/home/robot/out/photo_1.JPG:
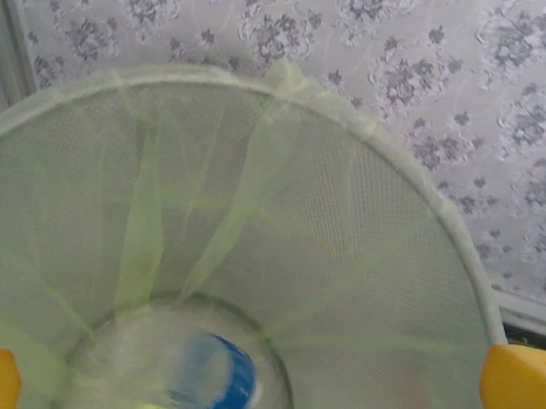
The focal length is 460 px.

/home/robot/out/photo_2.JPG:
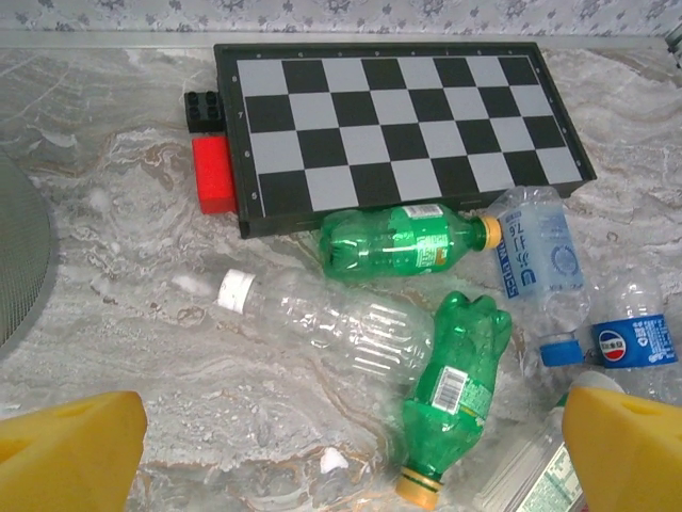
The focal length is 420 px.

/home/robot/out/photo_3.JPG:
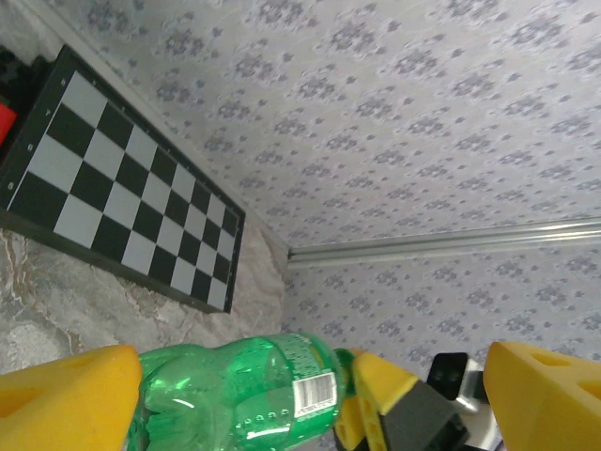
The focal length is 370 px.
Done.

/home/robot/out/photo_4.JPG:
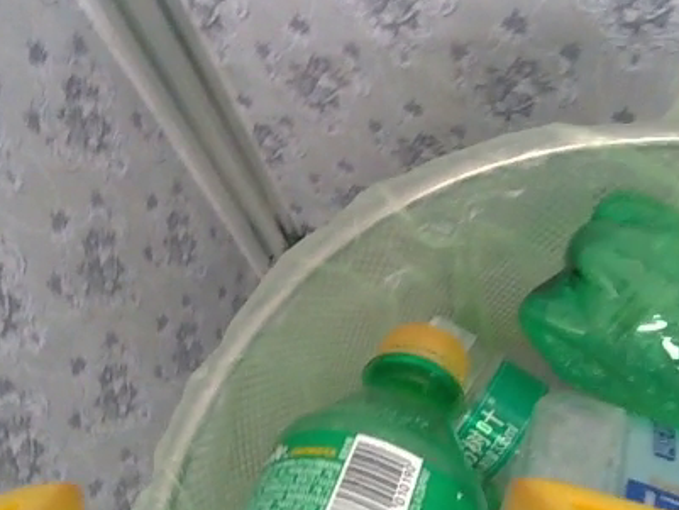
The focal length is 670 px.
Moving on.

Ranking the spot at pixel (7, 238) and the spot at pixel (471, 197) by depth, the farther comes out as the spot at pixel (7, 238).
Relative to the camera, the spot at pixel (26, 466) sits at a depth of 0.344 m.
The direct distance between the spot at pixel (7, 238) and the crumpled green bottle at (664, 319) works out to 0.284 m.
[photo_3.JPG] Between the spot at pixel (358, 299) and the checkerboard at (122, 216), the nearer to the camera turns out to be the checkerboard at (122, 216).
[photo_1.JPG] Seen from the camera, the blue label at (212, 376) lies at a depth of 0.429 m.
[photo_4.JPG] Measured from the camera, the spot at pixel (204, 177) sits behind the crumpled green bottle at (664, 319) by 0.281 m.
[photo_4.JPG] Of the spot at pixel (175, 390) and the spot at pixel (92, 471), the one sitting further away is the spot at pixel (175, 390).
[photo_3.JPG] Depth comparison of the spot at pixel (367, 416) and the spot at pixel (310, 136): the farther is the spot at pixel (310, 136).
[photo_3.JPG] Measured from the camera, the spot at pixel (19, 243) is 0.337 m away.
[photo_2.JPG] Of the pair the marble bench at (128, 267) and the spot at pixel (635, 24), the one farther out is the spot at pixel (635, 24).
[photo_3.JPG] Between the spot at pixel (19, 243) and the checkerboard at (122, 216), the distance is 0.095 m.
